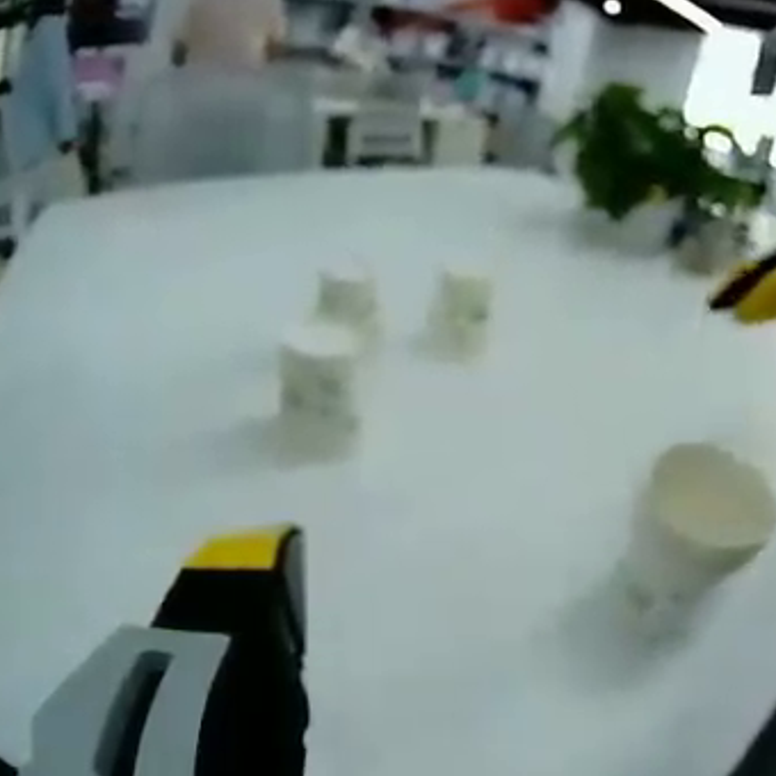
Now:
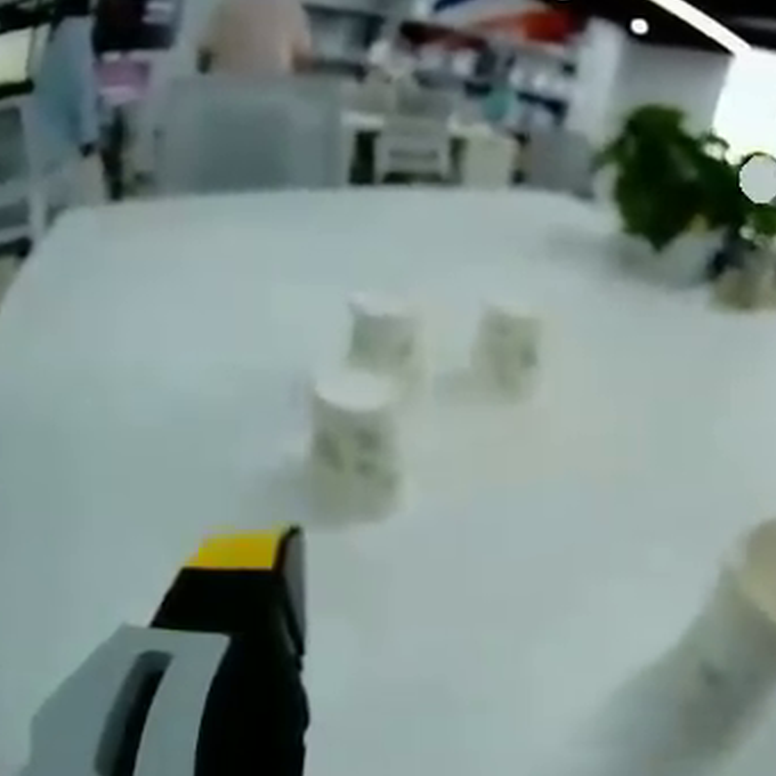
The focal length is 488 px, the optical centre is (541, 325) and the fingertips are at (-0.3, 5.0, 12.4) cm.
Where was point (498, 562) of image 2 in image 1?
[448, 494]
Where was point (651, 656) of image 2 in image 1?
[588, 580]
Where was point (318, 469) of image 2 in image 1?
[286, 418]
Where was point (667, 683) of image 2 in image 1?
[601, 606]
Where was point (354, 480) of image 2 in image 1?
[318, 422]
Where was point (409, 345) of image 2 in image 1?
[371, 305]
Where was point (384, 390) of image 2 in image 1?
[346, 340]
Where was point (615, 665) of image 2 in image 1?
[551, 587]
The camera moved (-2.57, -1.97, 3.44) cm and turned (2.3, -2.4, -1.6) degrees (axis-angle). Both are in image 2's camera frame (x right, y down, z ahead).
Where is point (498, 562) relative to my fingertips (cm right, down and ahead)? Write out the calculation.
Same point in image 1: (448, 494)
Lens distortion: too large to triangulate
Depth ≈ 26.6 cm
Right of the camera ≈ -2.6 cm
Down from the camera ≈ 14.2 cm
Offset = (right, down, depth) − fingertips = (-2.6, 14.2, 26.6) − (-0.3, 5.0, 12.4) = (-2.3, 9.2, 14.2) cm
Would the fingertips close on that exact spot? no
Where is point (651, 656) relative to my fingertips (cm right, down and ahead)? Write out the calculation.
Same point in image 1: (588, 580)
Lens distortion: too large to triangulate
Depth ≈ 22.0 cm
Right of the camera ≈ 6.1 cm
Down from the camera ≈ 18.3 cm
Offset = (right, down, depth) − fingertips = (6.1, 18.3, 22.0) − (-0.3, 5.0, 12.4) = (6.4, 13.3, 9.6) cm
Would the fingertips close on that exact spot? no
